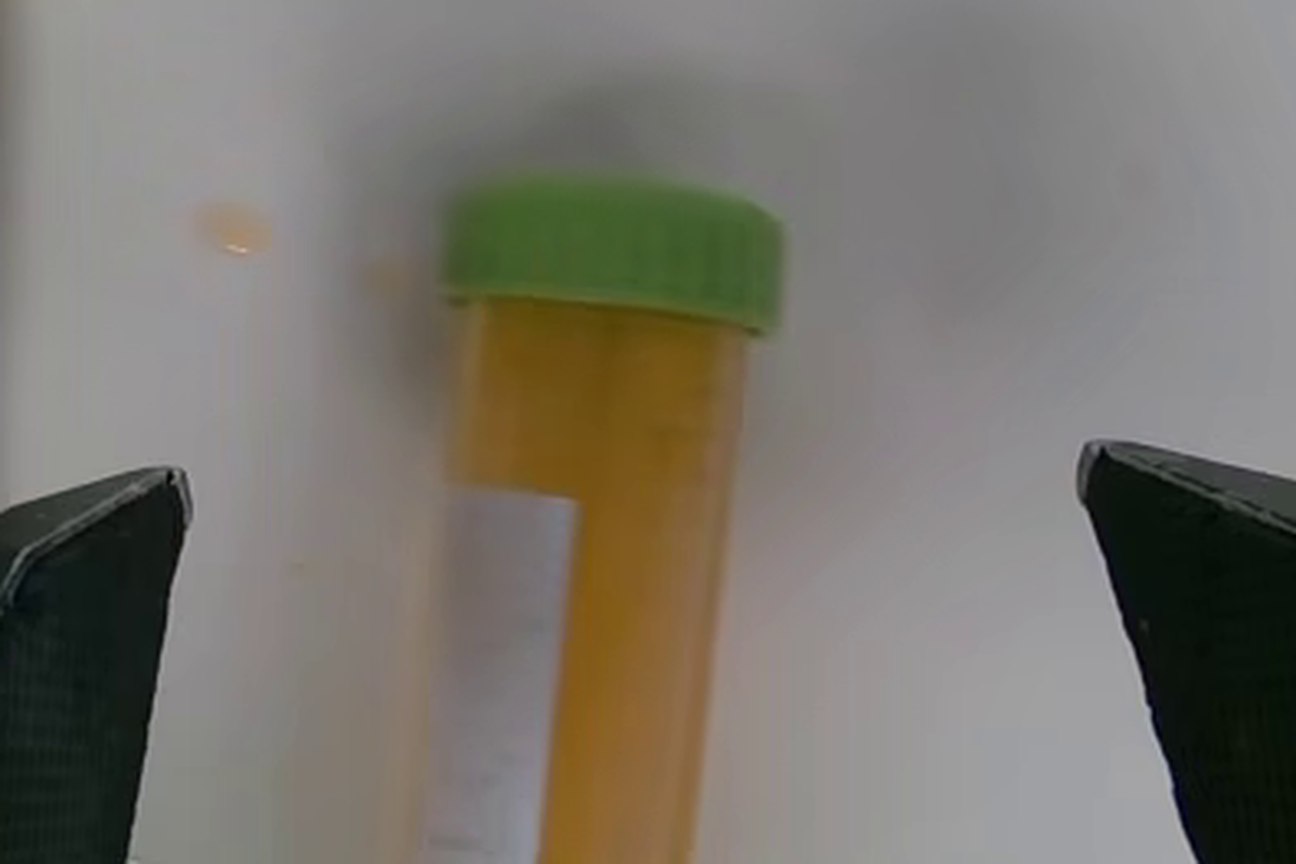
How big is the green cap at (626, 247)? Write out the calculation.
True size ≈ 3.3 cm
Opposite edges: (450, 228), (779, 264)
Apparent size = √((779 - 450)² + (264 - 228)²) = 331 px
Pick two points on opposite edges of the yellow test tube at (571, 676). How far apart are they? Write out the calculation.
True size ≈ 2.8 cm
Opposite edges: (432, 666), (710, 686)
Apparent size = √((710 - 432)² + (686 - 666)²) = 279 px
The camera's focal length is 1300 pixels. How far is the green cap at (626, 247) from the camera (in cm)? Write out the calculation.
Distance = focal length × true size / apparent size = 1300 × 3.3 / 331 = 13.0 cm
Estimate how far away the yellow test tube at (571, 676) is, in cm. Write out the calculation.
Distance = focal length × true size / apparent size = 1300 × 2.8 / 279 = 13.0 cm
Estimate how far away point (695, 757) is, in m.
0.133
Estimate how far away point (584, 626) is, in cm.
12.6
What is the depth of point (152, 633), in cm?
9.3
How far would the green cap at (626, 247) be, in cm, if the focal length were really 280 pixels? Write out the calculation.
Distance = focal length × true size / apparent size = 280 × 3.3 / 331 = 2.8 cm
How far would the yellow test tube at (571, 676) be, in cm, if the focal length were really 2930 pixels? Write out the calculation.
Distance = focal length × true size / apparent size = 2930 × 2.8 / 279 = 29.4 cm
